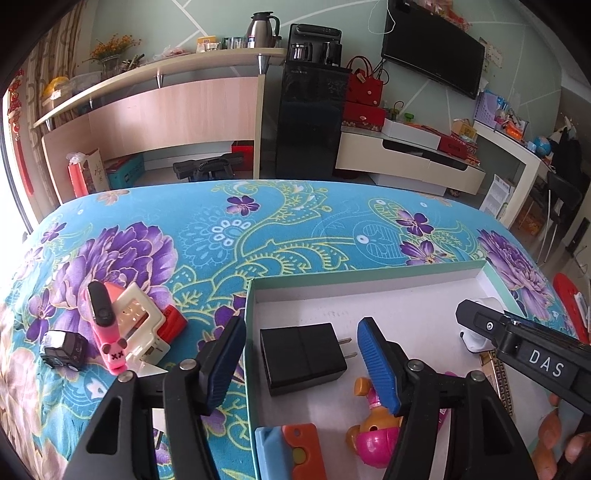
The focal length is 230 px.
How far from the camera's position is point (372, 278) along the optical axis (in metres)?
0.200

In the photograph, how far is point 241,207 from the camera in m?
0.282

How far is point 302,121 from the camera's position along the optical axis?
1.002 meters

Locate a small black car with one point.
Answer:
(61, 349)

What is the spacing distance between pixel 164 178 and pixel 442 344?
5.208ft

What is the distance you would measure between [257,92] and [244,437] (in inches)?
36.62

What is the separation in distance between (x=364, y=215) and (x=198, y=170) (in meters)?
0.852

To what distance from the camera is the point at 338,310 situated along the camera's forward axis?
194mm

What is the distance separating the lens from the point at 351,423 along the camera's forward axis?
0.125m

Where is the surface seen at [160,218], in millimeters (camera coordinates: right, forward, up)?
(-186, 259, 56)

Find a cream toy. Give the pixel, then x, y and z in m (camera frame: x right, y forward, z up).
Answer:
[140,321], at (-0.111, 0.126, -0.043)

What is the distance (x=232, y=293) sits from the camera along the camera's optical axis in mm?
198

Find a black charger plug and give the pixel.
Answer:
[303, 358]

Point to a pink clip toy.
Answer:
[107,332]

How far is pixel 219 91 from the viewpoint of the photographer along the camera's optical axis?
93.9 centimetres

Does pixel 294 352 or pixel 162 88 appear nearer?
pixel 294 352

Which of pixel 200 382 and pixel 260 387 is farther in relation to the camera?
pixel 260 387

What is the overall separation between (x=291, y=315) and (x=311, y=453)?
113 mm

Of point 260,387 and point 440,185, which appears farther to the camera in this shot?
point 440,185

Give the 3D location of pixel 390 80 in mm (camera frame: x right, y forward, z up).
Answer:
(633, 1112, 1251)

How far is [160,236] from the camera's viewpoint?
0.236 meters
